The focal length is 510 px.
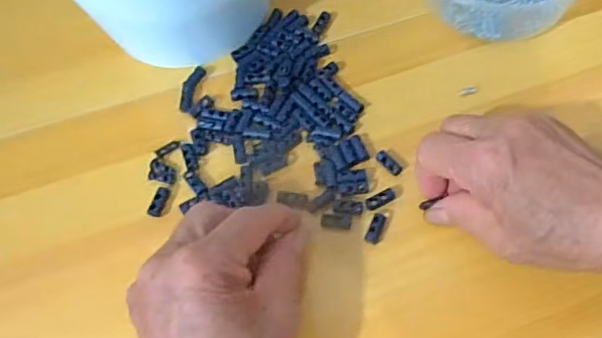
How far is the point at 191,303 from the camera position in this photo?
0.229 m

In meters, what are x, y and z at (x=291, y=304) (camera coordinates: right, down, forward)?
(-0.003, 0.067, 0.260)

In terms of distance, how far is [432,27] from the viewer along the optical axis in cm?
37.3

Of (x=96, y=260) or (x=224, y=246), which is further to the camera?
(x=96, y=260)

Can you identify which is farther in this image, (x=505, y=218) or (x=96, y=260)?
(x=96, y=260)

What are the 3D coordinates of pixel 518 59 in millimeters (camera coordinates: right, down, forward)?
(162, -82, 360)

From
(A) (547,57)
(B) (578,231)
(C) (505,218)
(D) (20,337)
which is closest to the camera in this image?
(B) (578,231)

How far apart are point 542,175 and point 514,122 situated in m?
0.033

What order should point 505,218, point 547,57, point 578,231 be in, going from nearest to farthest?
point 578,231
point 505,218
point 547,57

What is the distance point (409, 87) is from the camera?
0.356 metres

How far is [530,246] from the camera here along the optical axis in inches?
9.07

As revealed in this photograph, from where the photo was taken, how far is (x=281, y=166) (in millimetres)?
334

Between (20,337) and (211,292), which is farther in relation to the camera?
(20,337)

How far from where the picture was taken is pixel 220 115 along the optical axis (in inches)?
13.99

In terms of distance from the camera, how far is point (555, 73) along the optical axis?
1.167ft

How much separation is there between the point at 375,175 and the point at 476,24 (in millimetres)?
135

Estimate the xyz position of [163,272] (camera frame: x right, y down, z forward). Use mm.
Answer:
(-57, 45, 235)

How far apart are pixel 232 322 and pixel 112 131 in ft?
1.072

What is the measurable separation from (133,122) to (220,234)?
11.90 inches

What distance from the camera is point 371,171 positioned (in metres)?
0.322

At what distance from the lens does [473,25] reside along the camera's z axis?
0.349 m

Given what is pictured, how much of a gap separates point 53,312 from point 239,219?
0.473 ft
